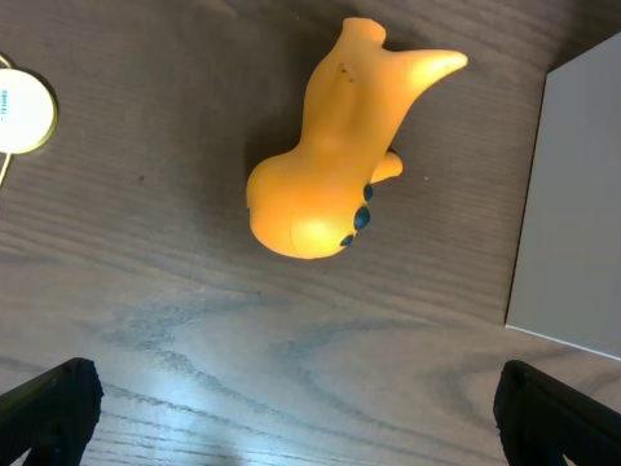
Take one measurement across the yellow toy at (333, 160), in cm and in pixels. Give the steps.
Physical size ≈ 12.9 cm
Edge pixels: (278, 252), (400, 52)
Size in pixels = √((400 − 278)² + (252 − 52)²) = 234 px
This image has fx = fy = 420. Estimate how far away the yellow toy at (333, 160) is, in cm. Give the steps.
Distance = focal length × physical size ÷ size in pixels = 420 × 12.9 ÷ 234 = 23.2 cm
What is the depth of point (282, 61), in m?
0.281
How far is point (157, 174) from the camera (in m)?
0.268
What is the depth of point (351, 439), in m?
0.277
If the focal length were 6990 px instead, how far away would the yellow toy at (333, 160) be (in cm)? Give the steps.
Distance = focal length × physical size ÷ size in pixels = 6990 × 12.9 ÷ 234 = 385.3 cm
